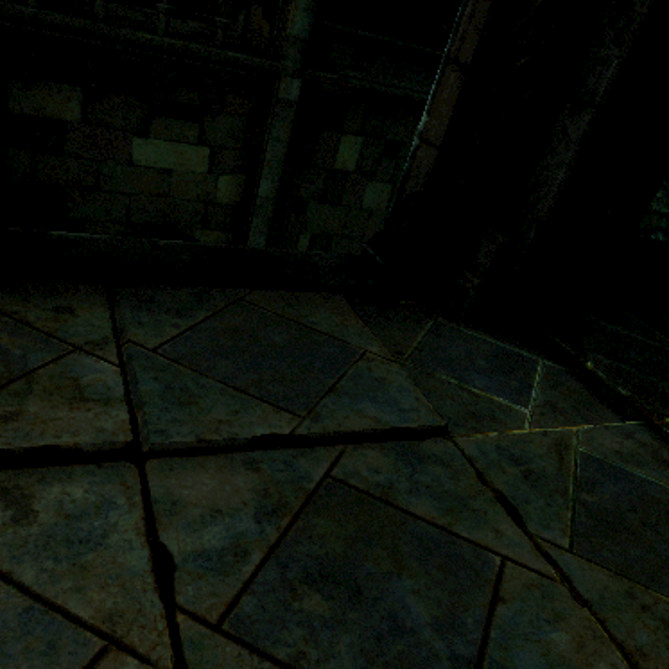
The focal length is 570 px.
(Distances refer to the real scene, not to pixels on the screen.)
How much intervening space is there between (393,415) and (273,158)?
35.4 feet

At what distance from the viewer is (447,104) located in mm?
3110

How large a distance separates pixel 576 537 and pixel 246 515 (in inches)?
37.3

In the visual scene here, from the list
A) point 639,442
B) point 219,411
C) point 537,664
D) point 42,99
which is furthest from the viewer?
point 42,99

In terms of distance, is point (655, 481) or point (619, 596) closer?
point (619, 596)

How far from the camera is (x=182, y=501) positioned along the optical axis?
136 centimetres

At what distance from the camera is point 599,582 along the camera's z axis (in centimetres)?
153

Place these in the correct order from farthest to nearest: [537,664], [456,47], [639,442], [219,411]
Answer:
[456,47], [639,442], [219,411], [537,664]

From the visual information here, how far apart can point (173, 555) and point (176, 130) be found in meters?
11.0

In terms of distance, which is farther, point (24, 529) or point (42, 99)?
point (42, 99)

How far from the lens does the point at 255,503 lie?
1.43 meters

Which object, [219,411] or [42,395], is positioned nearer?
[42,395]

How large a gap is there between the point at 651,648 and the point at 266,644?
0.94 metres

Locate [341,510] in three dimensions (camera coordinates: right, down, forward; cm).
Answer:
(1, 47, 149)

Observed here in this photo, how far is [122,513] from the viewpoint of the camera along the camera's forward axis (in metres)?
1.28

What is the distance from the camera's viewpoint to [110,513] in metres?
1.27

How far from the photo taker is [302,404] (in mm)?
1777

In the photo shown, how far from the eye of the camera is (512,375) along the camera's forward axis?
8.09ft

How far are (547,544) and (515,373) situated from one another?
0.99m

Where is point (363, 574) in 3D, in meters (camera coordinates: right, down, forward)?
(0.06, 0.57, 1.33)

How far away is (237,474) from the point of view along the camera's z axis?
1.49m

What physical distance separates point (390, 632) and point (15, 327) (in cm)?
137

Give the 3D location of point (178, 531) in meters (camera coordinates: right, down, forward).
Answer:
(-0.36, 0.46, 1.28)
